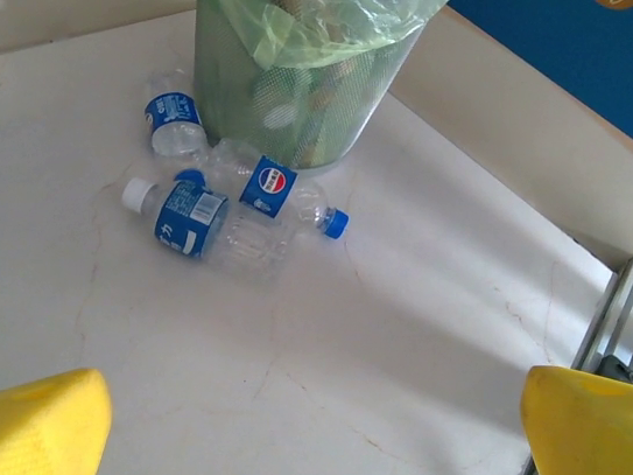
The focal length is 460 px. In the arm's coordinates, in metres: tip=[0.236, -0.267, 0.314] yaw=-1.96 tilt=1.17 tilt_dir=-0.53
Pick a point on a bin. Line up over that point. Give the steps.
Bin: pixel (307, 93)
Where the gripper would land: below the picture
Offset right in the picture ~ 0.046 m
Offset up in the picture ~ 0.343 m
Picture right, in the arm's axes = (cos(yaw), sin(yaw)) = (cos(-1.96), sin(-1.96)) = (-0.379, -0.925)
Picture up, in the arm's axes = (-sin(yaw), cos(yaw)) = (0.925, -0.379)
Move = offset right * picture right + offset up * picture up = 0.046 * (-0.379, -0.925) + 0.343 * (0.925, -0.379) = (0.300, -0.173) m
Goal = tip + move = (0.236, -0.267) + (0.300, -0.173) = (0.536, -0.440) m
Distance to move = sqrt(0.300**2 + (-0.173)**2) = 0.346 m
Already lined up (within 0.02 m)? 0.346 >= 0.02, so no
